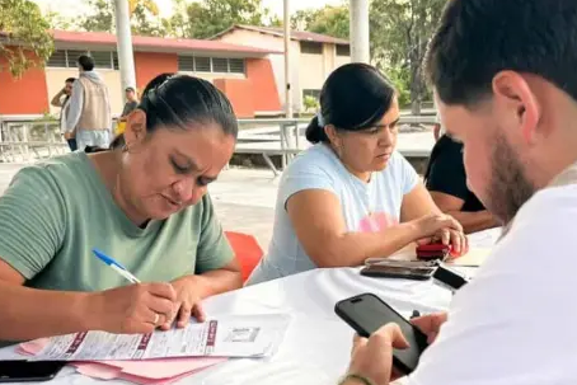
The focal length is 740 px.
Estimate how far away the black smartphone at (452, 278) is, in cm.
184.5
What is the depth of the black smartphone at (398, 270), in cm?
196.1
